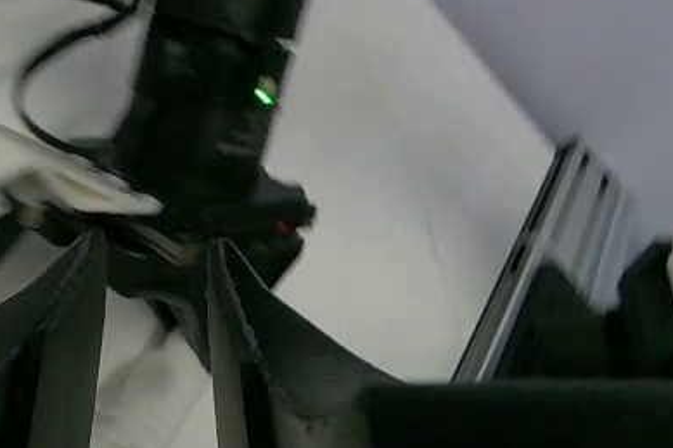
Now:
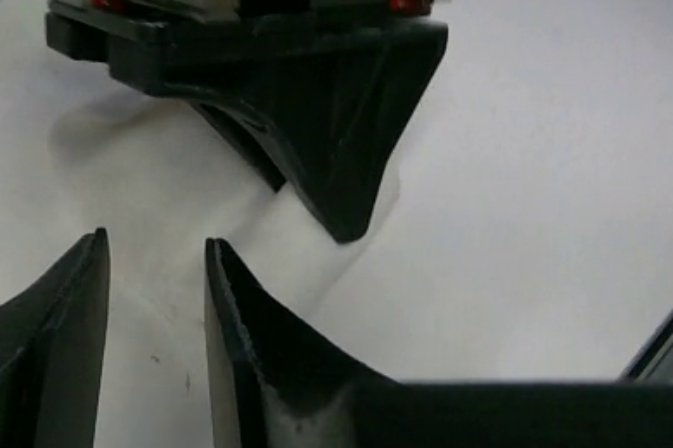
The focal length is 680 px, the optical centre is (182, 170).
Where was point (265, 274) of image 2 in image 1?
[156, 441]
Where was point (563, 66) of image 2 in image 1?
[346, 249]
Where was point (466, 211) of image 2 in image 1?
hidden
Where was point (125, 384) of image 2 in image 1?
out of view
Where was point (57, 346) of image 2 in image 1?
on the gripper
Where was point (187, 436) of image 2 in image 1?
out of view
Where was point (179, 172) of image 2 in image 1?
hidden
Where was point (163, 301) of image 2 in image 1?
out of view
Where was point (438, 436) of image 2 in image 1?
on the gripper
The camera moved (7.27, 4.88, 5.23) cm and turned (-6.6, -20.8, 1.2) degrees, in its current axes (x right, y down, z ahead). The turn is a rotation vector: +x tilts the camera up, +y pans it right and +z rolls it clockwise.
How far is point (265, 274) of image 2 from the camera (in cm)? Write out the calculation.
In image 1: (156, 441)
Lens distortion: small
Corrected for the turn = (156, 441) rotated by (6.6, 20.8, -1.2) degrees = (412, 363)
Shift in x = 412 − 265 = 147 px
Pixels from centre = 412 − 182 = 230 px
Depth = (focal length × move right − pixels from centre × move ahead) / shift = (680 × 7.27 − 230 × 5.23) / 147 = (4943.6 − 1202.9) / 147 = 3740.7 / 147 = 25.4 cm
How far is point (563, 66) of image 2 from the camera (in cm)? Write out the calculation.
In image 1: (346, 249)
Lens distortion: small
Corrected for the turn = (346, 249) rotated by (6.6, 20.8, -1.2) degrees = (646, 169)
Shift in y = 169 − 66 = 103 px
Pixels from centre = 169 − 170 = -1 px
Depth = (focal length × move down − pixels from centre × move ahead) / shift = (680 × 4.88 − (-1) × 5.23) / 103 = (3318.4 − (-5.23)) / 103 = 3323.63 / 103 = 32.3 cm
